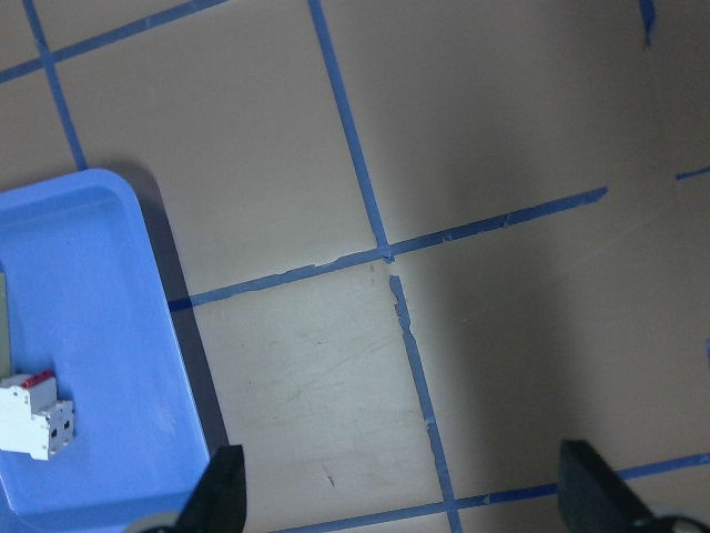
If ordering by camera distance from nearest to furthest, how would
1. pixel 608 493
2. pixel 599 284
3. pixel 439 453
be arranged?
1. pixel 608 493
2. pixel 599 284
3. pixel 439 453

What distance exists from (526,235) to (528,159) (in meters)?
0.06

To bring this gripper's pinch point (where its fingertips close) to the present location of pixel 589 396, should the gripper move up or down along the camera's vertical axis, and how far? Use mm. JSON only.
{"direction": "down", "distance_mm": 52}

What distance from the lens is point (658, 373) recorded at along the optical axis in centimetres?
42.9

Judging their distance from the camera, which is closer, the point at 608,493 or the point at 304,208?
the point at 608,493

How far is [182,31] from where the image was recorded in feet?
1.40

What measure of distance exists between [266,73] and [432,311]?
0.24 metres

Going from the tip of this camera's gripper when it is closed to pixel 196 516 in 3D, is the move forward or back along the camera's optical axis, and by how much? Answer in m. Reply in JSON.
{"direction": "back", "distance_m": 0.050}

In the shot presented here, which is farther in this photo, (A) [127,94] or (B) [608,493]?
(A) [127,94]

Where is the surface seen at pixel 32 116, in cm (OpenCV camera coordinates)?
(-28.7, -13.5, 45.3)

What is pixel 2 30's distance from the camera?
0.44 metres

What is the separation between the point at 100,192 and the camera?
437 mm

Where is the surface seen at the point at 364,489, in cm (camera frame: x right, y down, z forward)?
(0.6, 20.3, 47.3)

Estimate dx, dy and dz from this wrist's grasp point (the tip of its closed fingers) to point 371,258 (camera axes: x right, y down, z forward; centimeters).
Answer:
(-0.1, -6.6, 28.0)

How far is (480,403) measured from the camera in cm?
44.9

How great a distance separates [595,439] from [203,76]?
0.46 m

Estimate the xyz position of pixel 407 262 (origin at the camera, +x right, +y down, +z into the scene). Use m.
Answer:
(0.042, -0.005, 0.437)

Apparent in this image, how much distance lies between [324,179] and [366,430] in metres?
0.23

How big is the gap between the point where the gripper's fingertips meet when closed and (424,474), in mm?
333

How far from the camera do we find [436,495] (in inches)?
18.35

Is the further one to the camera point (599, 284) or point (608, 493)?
point (599, 284)

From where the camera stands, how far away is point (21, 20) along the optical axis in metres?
0.44

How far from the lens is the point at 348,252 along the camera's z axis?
0.44m

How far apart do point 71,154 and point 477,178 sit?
35.4cm

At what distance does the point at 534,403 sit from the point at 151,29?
1.490ft

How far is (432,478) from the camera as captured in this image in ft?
1.52

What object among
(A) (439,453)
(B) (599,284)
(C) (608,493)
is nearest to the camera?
(C) (608,493)
